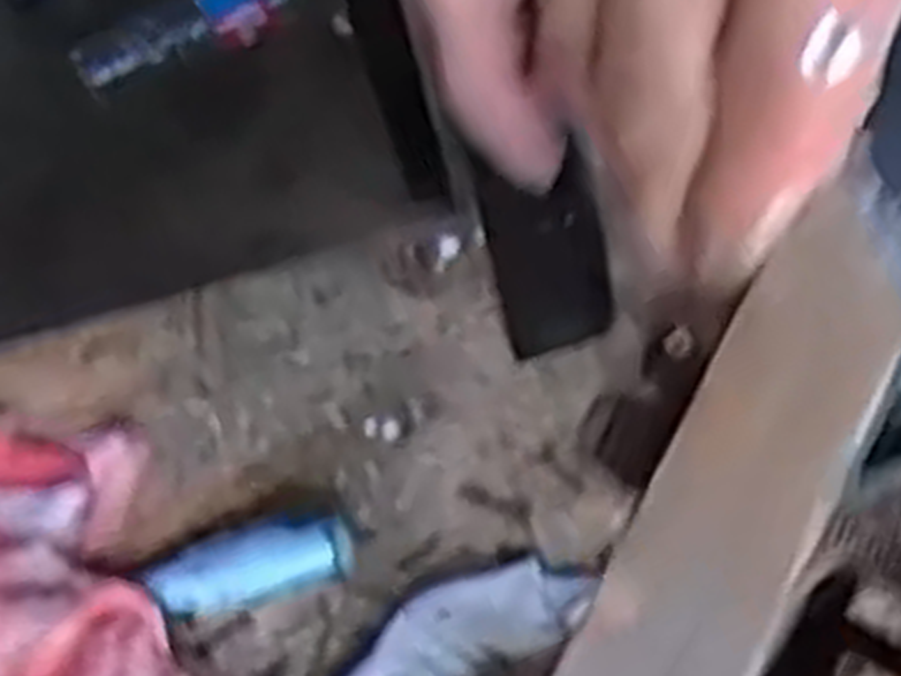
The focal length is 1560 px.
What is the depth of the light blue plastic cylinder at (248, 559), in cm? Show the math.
Endpoints: (150, 593), (350, 532)
True span ≈ 8.7 cm
Span in the image = √((350 - 150)² + (593 - 532)²) = 209 px
Depth = focal length × true span / span in the image = 1560 × 8.7 / 209 = 64.9 cm
